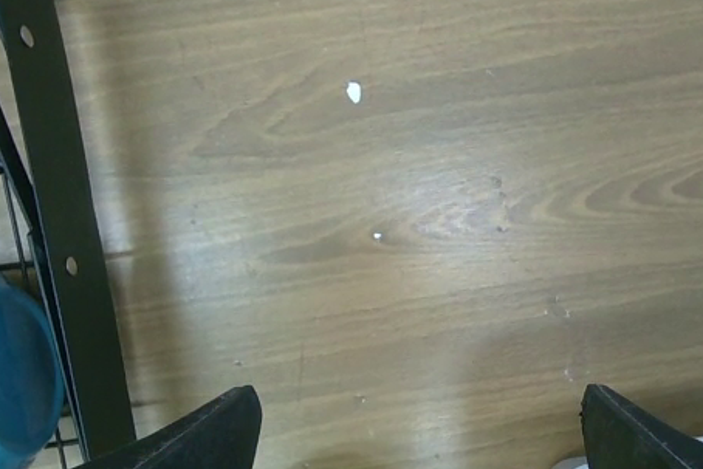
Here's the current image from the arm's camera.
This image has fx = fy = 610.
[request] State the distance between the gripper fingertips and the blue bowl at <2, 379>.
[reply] 19.4 cm
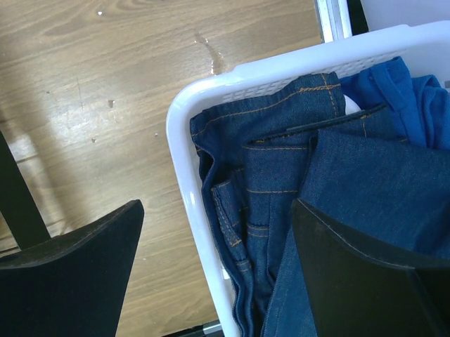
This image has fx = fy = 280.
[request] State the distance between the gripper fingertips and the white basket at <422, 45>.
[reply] 21.7 cm
